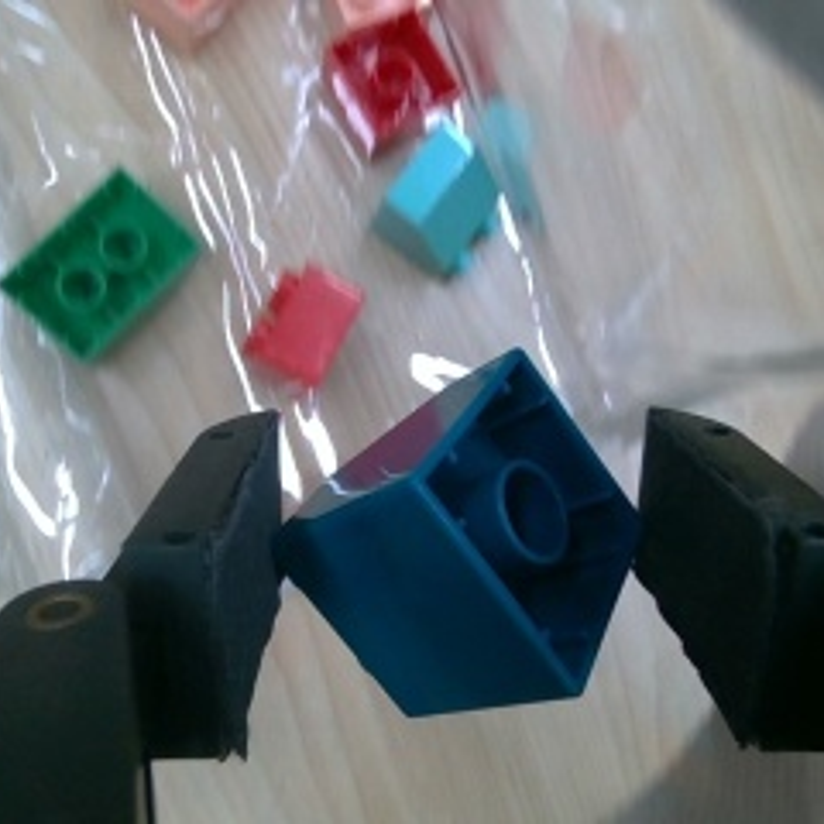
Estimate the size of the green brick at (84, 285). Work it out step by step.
Actual size ≈ 4.7 cm
Endpoints: (42, 327), (163, 211)
Size in the image = √((163 − 42)² + (327 − 211)²) = 168 px
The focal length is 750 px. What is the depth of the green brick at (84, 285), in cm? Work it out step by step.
Distance from the camera = focal length × actual size / size in the image = 750 × 4.7 / 168 = 21.0 cm
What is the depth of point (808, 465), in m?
0.277
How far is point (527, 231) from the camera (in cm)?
25.6
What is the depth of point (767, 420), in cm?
27.3
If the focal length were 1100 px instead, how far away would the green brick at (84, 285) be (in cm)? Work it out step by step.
Distance from the camera = focal length × actual size / size in the image = 1100 × 4.7 / 168 = 30.8 cm
